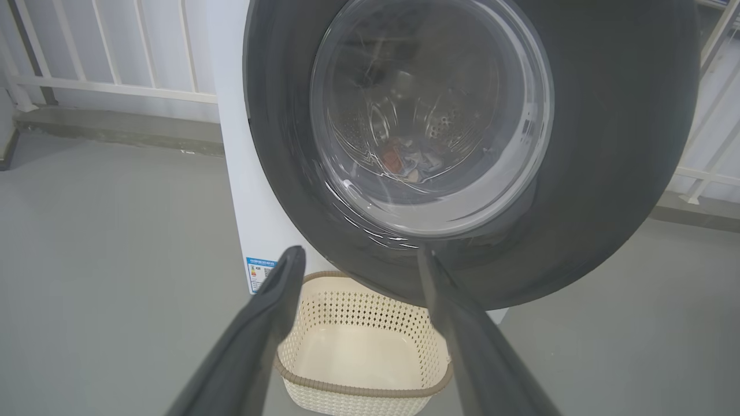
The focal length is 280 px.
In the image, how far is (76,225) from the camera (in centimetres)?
73.6

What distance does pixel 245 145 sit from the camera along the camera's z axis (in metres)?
0.435

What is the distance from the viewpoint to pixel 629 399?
1.673 feet

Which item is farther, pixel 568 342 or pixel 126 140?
pixel 126 140

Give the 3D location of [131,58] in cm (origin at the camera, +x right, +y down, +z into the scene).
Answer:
(-89.7, -54.5, 101.8)

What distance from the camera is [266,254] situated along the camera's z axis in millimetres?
547

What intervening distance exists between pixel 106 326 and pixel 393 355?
0.557 metres

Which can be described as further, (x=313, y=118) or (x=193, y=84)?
(x=193, y=84)

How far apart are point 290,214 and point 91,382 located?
1.419ft

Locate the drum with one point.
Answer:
[448, 124]

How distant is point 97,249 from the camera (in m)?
0.678

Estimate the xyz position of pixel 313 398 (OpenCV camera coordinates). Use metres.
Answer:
(-0.076, 0.268, 0.377)

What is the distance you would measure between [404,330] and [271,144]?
17.26 inches

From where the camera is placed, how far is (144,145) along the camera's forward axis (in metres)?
1.116

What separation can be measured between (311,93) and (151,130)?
104.8 cm

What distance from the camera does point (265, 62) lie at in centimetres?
34.9

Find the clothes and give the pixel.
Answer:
[404,162]

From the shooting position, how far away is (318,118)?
16.40 inches

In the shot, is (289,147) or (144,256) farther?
(144,256)
